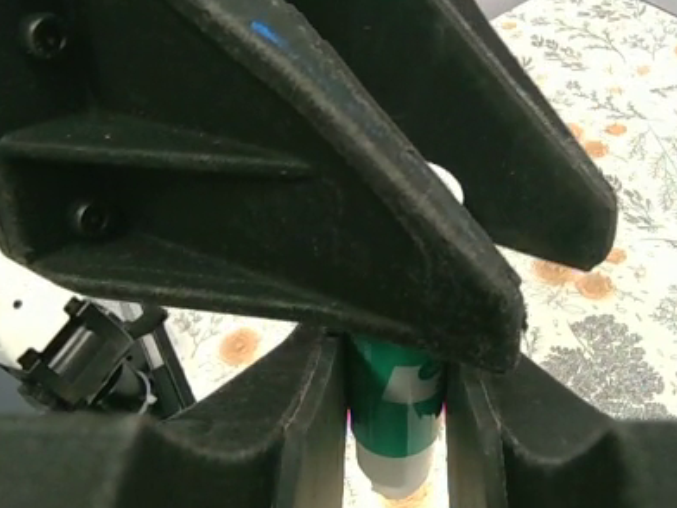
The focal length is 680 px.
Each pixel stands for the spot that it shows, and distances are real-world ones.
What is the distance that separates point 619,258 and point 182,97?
22.50 inches

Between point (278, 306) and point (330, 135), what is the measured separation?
0.028 meters

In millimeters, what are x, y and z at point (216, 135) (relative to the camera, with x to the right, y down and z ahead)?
(-17, -17, 97)

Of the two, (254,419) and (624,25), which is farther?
(624,25)

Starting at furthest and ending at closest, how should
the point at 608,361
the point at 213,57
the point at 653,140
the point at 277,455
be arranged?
the point at 653,140 → the point at 608,361 → the point at 213,57 → the point at 277,455

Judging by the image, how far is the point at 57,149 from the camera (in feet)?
0.333

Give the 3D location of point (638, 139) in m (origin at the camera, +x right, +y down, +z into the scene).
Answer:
(0.315, -0.120, 0.681)

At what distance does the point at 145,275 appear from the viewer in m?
0.108

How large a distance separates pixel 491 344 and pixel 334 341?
3.1 cm

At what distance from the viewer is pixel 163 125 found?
10.2 cm

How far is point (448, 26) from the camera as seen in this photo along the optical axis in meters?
0.099

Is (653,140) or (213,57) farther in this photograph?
(653,140)

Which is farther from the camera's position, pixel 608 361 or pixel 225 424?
pixel 608 361

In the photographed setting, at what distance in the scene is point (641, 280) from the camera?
576 mm

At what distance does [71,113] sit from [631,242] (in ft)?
1.920

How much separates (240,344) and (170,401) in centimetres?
7.9

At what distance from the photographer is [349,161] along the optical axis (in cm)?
8.7

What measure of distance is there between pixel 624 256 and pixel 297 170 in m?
0.570

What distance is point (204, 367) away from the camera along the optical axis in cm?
65.2

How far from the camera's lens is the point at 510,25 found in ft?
2.857

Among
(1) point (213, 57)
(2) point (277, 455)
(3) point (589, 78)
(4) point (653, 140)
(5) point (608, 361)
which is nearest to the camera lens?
(2) point (277, 455)

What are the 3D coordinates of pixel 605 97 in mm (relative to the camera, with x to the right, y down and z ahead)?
(301, -176, 732)

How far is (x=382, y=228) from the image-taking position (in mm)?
89
